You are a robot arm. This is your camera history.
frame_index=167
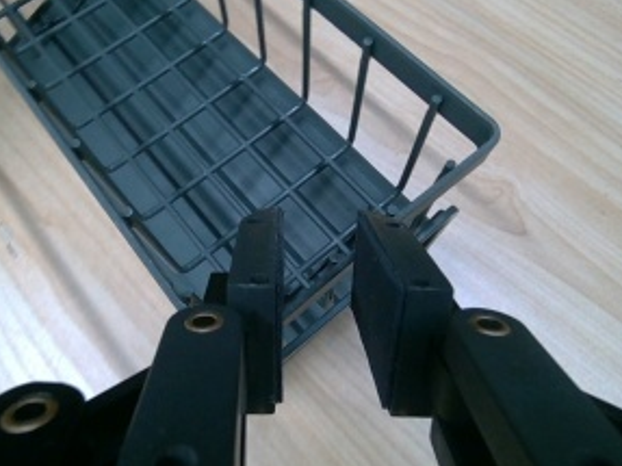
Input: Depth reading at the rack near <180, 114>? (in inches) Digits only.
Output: 9
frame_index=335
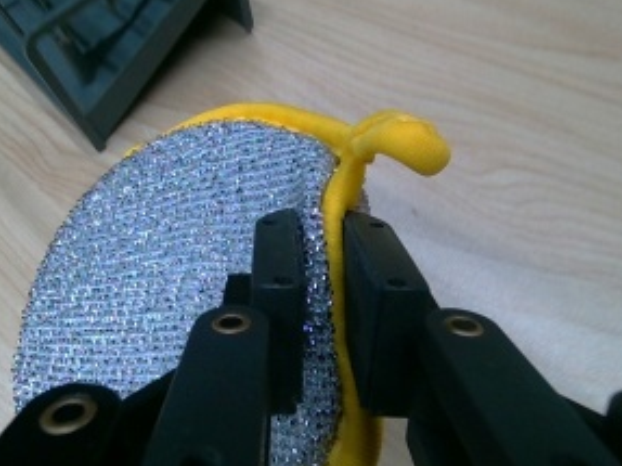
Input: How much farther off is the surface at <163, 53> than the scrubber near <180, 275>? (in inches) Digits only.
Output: 3
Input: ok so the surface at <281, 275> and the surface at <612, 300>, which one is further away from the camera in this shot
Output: surface at <612, 300>
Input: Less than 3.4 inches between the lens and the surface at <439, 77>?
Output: no
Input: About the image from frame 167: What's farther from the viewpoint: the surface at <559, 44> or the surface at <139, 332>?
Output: surface at <559, 44>
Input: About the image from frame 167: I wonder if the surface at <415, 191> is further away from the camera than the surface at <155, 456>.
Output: yes
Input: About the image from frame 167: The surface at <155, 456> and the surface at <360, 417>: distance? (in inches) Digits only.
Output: 6
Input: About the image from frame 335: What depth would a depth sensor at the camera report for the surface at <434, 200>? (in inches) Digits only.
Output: 7
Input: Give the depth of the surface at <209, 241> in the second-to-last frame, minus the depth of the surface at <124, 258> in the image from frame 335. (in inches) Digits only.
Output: 3
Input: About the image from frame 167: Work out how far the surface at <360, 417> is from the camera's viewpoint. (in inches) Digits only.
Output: 8
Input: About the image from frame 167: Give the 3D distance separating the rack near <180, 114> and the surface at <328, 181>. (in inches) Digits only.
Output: 3
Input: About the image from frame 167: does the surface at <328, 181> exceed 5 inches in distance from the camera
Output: yes
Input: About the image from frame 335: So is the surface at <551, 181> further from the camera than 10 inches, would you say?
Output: no
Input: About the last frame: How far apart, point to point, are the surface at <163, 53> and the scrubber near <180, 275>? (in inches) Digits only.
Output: 5
